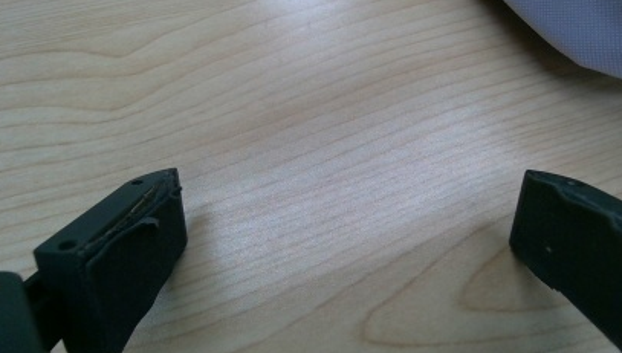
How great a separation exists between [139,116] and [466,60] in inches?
4.71

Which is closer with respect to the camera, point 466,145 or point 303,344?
point 303,344

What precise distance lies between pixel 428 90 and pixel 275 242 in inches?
2.94

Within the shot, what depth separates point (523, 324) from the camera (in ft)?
0.28

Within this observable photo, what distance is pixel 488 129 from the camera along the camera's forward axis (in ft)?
0.36

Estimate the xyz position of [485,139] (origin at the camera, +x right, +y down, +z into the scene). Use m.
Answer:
(0.058, -0.012, 0.109)

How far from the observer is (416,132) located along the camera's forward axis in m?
0.11

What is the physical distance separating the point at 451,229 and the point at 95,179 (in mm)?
111

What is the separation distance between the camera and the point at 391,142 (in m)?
0.11

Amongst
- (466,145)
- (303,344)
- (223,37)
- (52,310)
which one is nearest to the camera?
(52,310)

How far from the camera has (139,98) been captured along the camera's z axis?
117 mm

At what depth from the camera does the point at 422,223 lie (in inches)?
3.84

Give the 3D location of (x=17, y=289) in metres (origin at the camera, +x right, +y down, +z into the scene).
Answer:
(-0.045, 0.017, 0.051)

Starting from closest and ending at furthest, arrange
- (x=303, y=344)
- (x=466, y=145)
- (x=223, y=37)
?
1. (x=303, y=344)
2. (x=466, y=145)
3. (x=223, y=37)

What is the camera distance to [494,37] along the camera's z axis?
127 millimetres

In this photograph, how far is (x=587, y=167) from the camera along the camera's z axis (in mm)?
104

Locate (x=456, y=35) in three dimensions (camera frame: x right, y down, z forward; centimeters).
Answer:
(5.6, -5.5, 12.8)

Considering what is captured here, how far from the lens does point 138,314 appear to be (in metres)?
0.07

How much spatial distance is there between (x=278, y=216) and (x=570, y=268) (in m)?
0.07

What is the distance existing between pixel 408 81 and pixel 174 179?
8.6 cm

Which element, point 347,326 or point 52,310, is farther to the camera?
point 347,326

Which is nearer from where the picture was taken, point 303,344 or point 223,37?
point 303,344

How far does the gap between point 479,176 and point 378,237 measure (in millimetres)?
38
